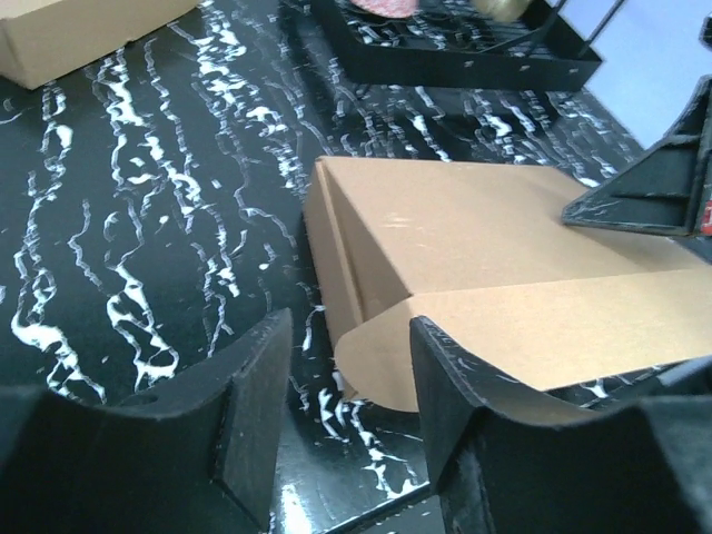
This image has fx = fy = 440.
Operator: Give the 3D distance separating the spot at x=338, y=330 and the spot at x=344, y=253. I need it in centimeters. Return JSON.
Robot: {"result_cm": 5.6}
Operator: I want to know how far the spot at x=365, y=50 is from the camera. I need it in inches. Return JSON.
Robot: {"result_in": 18.5}
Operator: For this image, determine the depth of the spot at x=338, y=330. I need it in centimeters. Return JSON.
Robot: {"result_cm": 31.3}
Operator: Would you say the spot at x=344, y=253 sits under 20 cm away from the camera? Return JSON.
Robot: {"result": false}
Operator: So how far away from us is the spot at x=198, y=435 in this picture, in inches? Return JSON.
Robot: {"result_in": 2.6}
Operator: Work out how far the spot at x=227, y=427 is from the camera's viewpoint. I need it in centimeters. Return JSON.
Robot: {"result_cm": 7.8}
